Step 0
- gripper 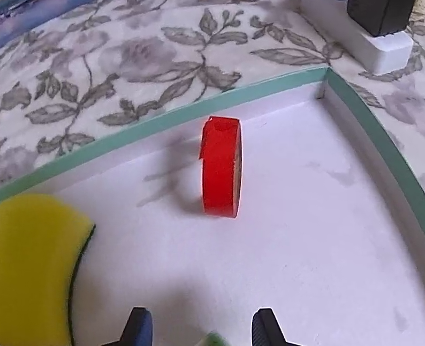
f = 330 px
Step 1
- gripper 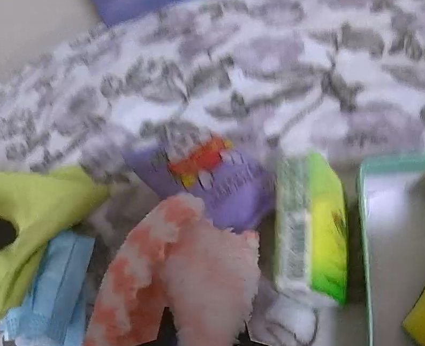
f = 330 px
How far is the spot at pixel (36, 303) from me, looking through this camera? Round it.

approximately 15 cm

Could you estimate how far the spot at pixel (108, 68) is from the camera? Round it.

approximately 36 cm

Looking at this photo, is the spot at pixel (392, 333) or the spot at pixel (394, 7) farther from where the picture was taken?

the spot at pixel (394, 7)

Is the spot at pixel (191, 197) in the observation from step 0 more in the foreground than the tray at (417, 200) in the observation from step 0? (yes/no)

no

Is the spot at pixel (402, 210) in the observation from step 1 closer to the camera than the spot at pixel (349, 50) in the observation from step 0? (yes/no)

yes

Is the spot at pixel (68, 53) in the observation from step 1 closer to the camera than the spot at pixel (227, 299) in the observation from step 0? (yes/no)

no

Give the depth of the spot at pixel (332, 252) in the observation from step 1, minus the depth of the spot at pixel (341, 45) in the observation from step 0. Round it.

-13 cm

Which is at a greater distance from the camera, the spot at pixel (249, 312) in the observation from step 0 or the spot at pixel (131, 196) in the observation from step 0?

the spot at pixel (131, 196) in the observation from step 0

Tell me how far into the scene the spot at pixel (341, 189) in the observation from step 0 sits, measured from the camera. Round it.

approximately 20 cm

